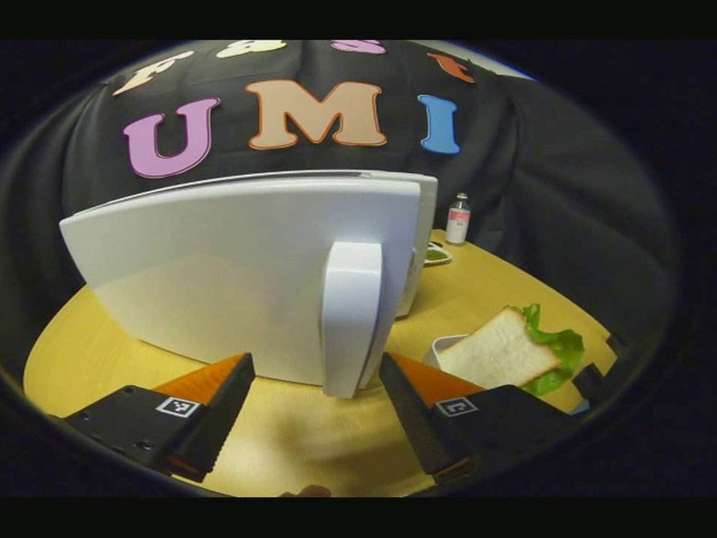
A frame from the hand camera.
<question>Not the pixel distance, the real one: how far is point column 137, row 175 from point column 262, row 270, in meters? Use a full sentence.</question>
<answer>A string stretched from point column 137, row 175 to point column 262, row 270 would measure 0.659 m.</answer>
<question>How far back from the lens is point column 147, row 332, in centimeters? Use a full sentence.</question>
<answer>From the lens, point column 147, row 332 is about 19.5 cm away.</answer>
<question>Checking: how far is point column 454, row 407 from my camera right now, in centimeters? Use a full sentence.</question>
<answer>The distance from the camera to point column 454, row 407 is 7.4 cm.</answer>
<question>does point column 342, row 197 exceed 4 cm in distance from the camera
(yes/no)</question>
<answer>yes</answer>
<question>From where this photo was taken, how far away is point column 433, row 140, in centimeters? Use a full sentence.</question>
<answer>From where the picture was taken, point column 433, row 140 is about 57.9 cm away.</answer>
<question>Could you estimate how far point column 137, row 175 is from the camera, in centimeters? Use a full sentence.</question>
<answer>The z-distance from the camera to point column 137, row 175 is 38.7 cm.</answer>
